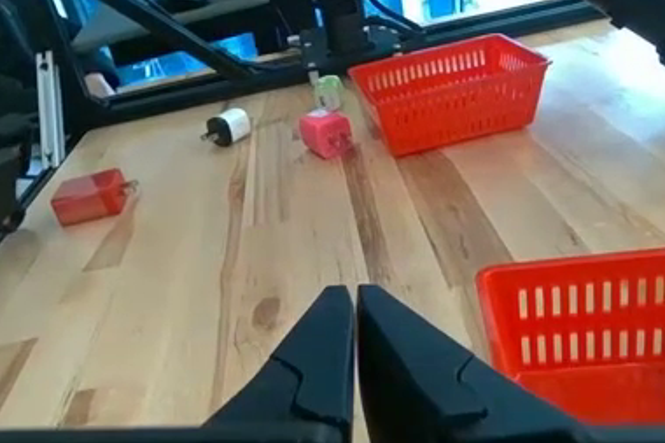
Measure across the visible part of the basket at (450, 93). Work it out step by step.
Real span ≈ 14.1 cm
Edges: (374, 112), (544, 71)
Apparent span = √((544 - 374)² + (112 - 71)²) = 175 px
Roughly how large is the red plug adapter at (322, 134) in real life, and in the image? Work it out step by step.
Real span ≈ 4.5 cm
Edges: (301, 134), (350, 134)
Apparent span = 350 - 301 = 49 px
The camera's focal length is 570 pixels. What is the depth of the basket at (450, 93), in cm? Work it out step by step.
Depth = focal length × real span / apparent span = 570 × 14.1 / 175 = 45.9 cm
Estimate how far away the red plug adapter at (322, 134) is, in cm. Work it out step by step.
Depth = focal length × real span / apparent span = 570 × 4.5 / 49 = 52.3 cm
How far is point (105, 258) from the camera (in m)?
0.445
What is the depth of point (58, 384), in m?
0.328
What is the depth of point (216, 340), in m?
0.334
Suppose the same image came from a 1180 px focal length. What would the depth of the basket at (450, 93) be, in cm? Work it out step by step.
Depth = focal length × real span / apparent span = 1180 × 14.1 / 175 = 95.1 cm
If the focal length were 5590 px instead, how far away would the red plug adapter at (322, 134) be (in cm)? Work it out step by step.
Depth = focal length × real span / apparent span = 5590 × 4.5 / 49 = 513.4 cm
